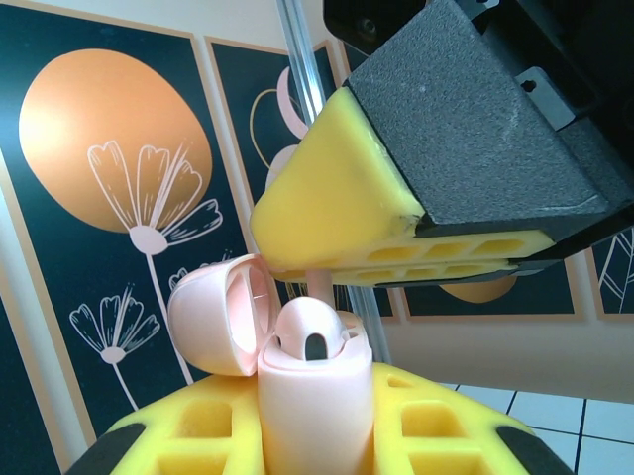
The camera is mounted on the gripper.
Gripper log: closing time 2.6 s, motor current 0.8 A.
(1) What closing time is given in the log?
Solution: 2.6 s
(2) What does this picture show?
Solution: It shows a close-up of a yellow and black gripper around a small pale pink object in a room with decorated walls.
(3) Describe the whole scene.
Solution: Yellow gripper fingers, with dark grey and black parts, are close around a pale pink, rounded object in the foreground. Behind them are dark wall panels decorated with line-drawn flowers and orange round shapes. A pale tiled surface with dark lines is visible at the lower right.
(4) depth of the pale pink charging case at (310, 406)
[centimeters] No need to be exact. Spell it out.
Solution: Six centimetres
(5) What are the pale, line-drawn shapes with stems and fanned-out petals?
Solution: They are flowers.
